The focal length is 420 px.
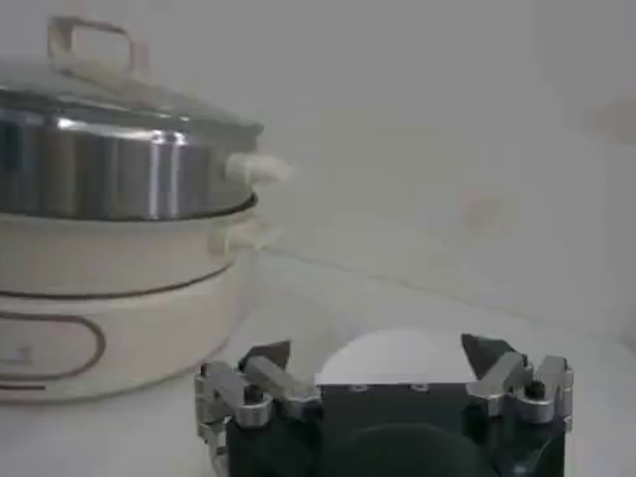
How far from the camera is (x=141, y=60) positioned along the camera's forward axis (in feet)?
2.466

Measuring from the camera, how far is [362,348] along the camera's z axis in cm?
42.9

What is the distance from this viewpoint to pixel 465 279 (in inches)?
25.98

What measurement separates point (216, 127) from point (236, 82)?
432mm

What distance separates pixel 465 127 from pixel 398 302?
277mm

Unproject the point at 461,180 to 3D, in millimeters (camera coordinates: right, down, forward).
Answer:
(220, -88, 628)

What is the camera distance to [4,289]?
29.5 centimetres

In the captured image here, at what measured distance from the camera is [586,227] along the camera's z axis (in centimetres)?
58.9

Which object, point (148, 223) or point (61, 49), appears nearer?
point (148, 223)

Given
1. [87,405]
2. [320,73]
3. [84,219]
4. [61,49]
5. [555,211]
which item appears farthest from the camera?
[320,73]

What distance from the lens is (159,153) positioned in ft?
0.973

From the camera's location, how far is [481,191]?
622 mm

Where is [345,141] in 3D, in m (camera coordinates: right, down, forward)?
(0.045, -0.153, 0.675)

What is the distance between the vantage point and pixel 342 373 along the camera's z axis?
0.386 meters

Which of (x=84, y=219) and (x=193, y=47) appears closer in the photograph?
(x=84, y=219)

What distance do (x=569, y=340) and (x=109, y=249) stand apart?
0.600 metres

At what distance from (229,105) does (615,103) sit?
0.584m

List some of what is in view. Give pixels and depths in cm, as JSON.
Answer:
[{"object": "covered steamer", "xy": [84, 245], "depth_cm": 29.2}]
